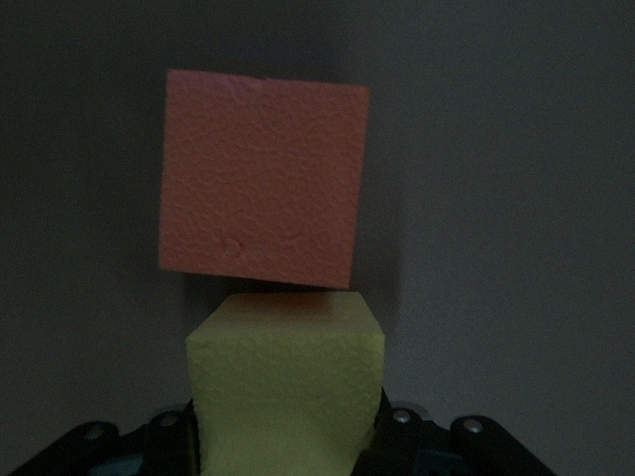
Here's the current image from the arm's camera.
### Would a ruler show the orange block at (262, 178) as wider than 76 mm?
no

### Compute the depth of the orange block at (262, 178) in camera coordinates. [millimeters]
110 mm

